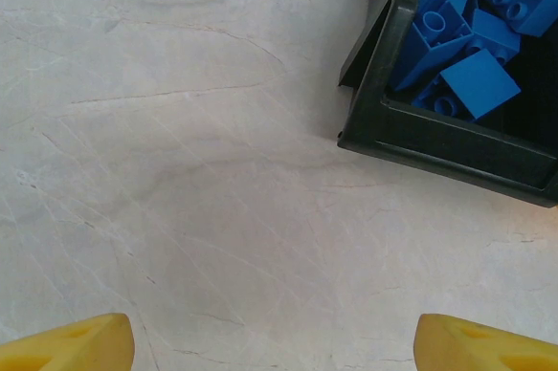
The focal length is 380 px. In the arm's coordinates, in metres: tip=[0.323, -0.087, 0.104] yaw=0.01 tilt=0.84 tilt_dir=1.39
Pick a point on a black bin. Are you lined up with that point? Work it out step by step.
Black bin: pixel (449, 144)
Where the gripper would land, going straight down: (233, 336)
Offset right in the image ≈ 0.094 m
Offset up in the image ≈ 0.085 m
Image right, in the arm's axes = (cos(yaw), sin(yaw)) = (cos(0.01), sin(0.01)) = (1.000, 0.010)
Image up, in the arm's axes = (-sin(yaw), cos(yaw)) = (-0.010, 1.000)
Move = offset right * image right + offset up * image up = 0.094 * (1.000, 0.010) + 0.085 * (-0.010, 1.000) = (0.093, 0.086) m
Goal = tip + move = (0.323, -0.087) + (0.093, 0.086) = (0.416, -0.001) m
Distance to move = sqrt(0.093^2 + 0.086^2) = 0.127 m
Lined up (within 0.02 m)? 0.127 >= 0.02, so no
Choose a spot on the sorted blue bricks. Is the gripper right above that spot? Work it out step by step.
Sorted blue bricks: pixel (468, 77)
Where the gripper would land, going straight down: (233, 336)
Offset right in the image ≈ 0.117 m
Offset up in the image ≈ 0.130 m
Image right, in the arm's axes = (cos(yaw), sin(yaw)) = (cos(0.01), sin(0.01)) = (1.000, 0.010)
Image up, in the arm's axes = (-sin(yaw), cos(yaw)) = (-0.010, 1.000)
Move = offset right * image right + offset up * image up = 0.117 * (1.000, 0.010) + 0.130 * (-0.010, 1.000) = (0.116, 0.131) m
Goal = tip + move = (0.323, -0.087) + (0.116, 0.131) = (0.439, 0.044) m
Distance to move = sqrt(0.116^2 + 0.131^2) = 0.175 m
Lined up (within 0.02 m)? 0.175 >= 0.02, so no
